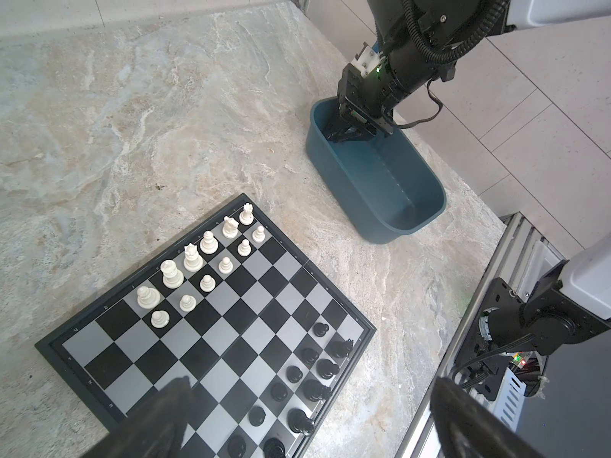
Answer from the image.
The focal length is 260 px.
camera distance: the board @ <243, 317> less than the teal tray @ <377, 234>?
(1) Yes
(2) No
(1)

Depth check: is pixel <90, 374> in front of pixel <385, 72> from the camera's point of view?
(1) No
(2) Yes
(2)

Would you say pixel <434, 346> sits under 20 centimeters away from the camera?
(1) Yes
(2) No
(2)

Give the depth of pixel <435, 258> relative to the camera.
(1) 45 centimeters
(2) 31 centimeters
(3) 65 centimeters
(1)

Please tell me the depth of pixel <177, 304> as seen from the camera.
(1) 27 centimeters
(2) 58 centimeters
(1)

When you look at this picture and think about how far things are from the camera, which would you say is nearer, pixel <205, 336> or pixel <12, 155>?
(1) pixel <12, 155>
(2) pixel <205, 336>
(2)

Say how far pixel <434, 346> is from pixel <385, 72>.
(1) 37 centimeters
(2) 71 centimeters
(1)

